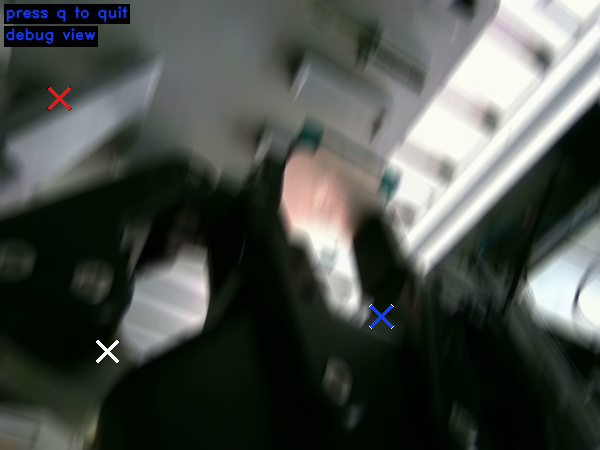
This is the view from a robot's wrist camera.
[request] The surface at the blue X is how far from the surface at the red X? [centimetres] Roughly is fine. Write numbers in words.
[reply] Fourteen centimetres.
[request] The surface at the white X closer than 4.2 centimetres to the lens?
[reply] No.
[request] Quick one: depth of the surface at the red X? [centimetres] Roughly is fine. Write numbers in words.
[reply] Thirteen centimetres.
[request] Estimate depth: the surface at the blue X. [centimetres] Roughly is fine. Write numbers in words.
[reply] Twelve centimetres.
